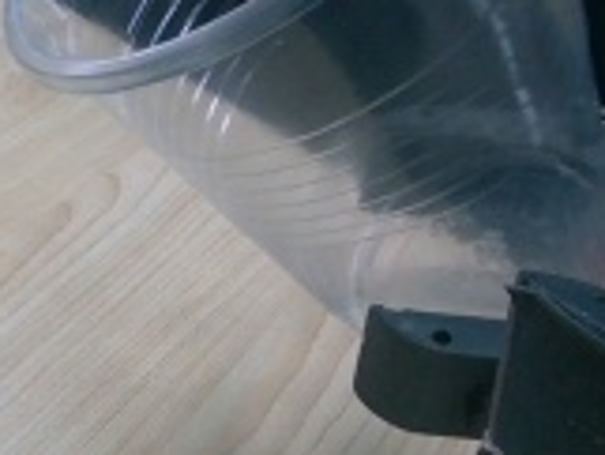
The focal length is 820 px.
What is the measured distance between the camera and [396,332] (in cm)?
13.2

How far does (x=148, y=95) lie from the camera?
87 millimetres

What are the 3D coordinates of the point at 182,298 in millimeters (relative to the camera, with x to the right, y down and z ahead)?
(-46, 27, 306)

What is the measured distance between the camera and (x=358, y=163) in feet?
0.336

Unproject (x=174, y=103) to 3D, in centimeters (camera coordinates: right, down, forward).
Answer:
(-1.4, -1.3, 8.8)

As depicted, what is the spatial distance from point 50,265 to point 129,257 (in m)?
0.034

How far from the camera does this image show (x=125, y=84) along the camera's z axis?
0.278 feet

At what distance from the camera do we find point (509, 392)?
0.103 m

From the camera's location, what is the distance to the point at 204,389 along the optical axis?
276mm

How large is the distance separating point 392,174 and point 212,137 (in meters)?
0.025

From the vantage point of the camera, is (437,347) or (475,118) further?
(437,347)

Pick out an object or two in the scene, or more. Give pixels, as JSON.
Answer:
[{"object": "clear cup", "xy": [336, 88]}]

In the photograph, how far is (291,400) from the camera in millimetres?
289

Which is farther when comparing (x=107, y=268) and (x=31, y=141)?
(x=31, y=141)

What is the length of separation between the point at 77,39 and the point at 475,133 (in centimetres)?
5.4

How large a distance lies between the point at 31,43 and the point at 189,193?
10.40 inches

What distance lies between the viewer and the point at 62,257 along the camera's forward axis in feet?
0.975

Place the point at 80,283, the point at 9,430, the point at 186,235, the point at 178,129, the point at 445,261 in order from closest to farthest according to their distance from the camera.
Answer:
the point at 178,129, the point at 445,261, the point at 9,430, the point at 80,283, the point at 186,235
